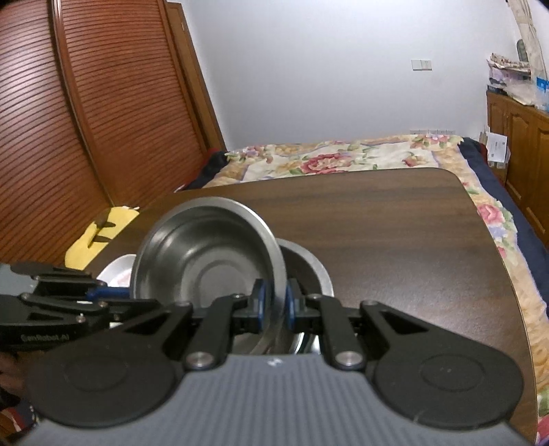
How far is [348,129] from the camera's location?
202.3cm

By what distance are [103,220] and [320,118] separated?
1.861 m

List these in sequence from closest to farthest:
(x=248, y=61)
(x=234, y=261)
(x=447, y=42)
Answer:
1. (x=234, y=261)
2. (x=447, y=42)
3. (x=248, y=61)

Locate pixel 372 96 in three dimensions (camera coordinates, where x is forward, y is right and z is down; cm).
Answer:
(178.5, 77.9, -104.8)

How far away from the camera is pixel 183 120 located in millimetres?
1295

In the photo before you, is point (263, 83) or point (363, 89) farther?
point (263, 83)

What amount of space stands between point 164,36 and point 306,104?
132.1 cm

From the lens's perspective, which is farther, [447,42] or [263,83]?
[263,83]

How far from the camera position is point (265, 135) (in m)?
2.323

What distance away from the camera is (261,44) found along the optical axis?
1791 mm

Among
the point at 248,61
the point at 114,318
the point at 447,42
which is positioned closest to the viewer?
the point at 114,318

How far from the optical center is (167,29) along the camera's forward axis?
1038 millimetres

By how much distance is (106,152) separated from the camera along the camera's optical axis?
86.2 cm

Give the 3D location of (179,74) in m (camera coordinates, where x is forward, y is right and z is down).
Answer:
(1.206, -0.557, -0.865)

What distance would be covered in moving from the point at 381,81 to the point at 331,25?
1.992 ft

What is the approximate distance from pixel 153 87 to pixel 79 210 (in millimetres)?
724

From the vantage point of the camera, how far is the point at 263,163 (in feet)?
4.600

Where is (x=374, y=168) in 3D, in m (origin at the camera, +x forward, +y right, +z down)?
(1.062, 0.436, -0.250)

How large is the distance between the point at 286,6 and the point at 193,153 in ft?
4.924

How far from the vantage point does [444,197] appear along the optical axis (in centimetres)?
31.4

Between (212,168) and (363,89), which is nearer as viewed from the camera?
(212,168)

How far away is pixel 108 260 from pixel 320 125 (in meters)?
2.046

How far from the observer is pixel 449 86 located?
146.6 centimetres
